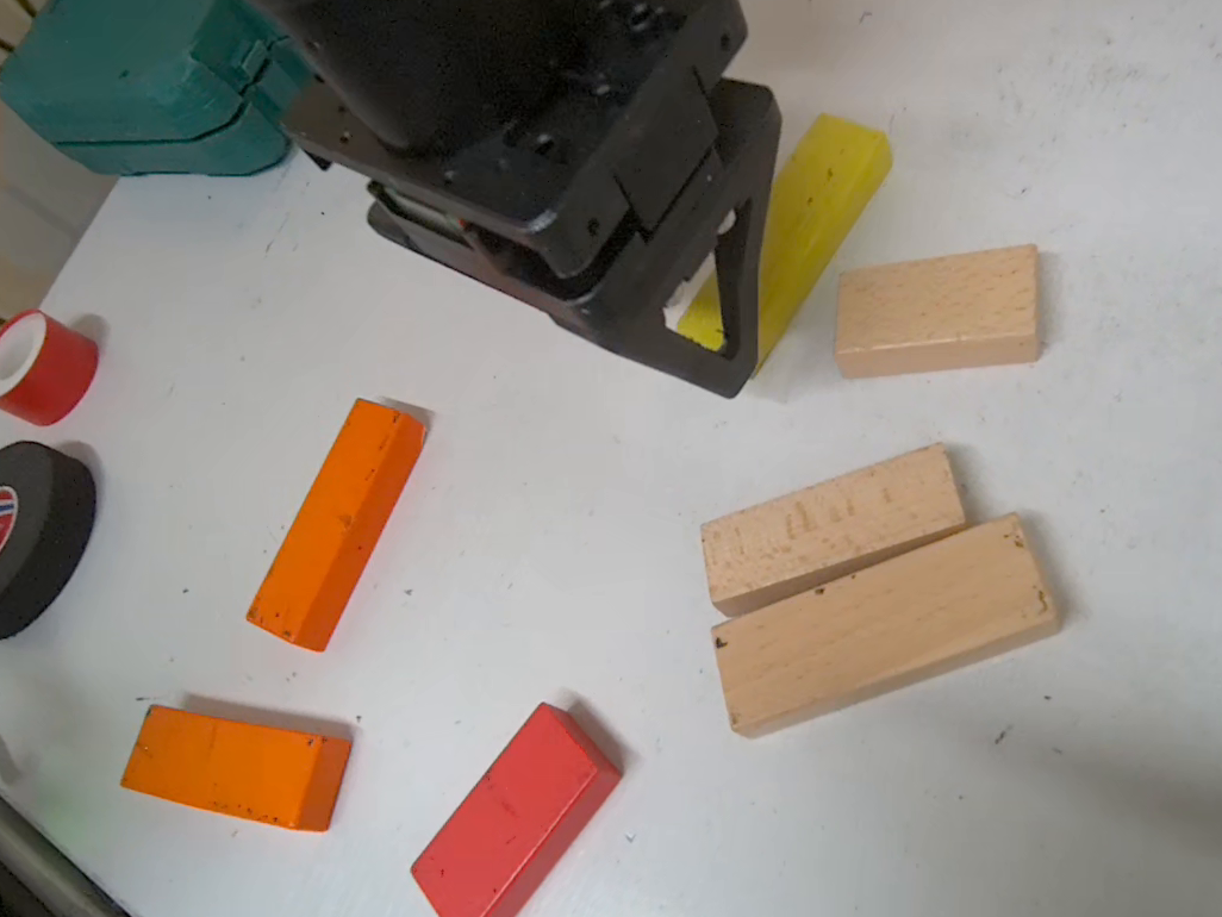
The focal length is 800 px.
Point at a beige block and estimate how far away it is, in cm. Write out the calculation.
Position in the image: (947, 311)
Edge pixels: (838, 321), (1036, 303)
Size in pixels = sqrt((1036 - 838)**2 + (321 - 303)**2) = 199 px
Real size ~ 5.8 cm
Depth = focal length * real size / size in pixels = 800 * 5.8 / 199 = 23.3 cm
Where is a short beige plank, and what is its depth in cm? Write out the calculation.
Position in the image: (947, 604)
Edge pixels: (723, 691), (1040, 569)
Size in pixels = sqrt((1040 - 723)**2 + (691 - 569)**2) = 340 px
Real size ~ 9.0 cm
Depth = focal length * real size / size in pixels = 800 * 9.0 / 340 = 21.2 cm
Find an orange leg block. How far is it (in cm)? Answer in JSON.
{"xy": [367, 466], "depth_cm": 31.1}
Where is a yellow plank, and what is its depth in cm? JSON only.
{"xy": [843, 157], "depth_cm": 27.9}
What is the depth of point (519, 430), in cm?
30.6
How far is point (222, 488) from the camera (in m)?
0.356
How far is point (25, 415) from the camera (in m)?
0.419
